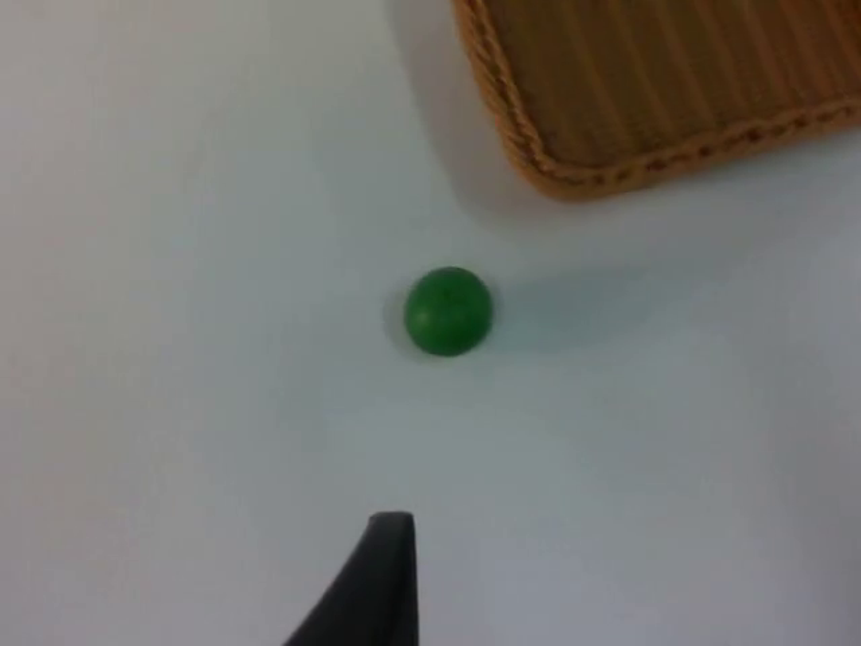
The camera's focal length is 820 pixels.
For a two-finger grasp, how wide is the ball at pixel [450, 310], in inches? 1.7 in
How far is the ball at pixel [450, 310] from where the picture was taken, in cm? 38.0 cm
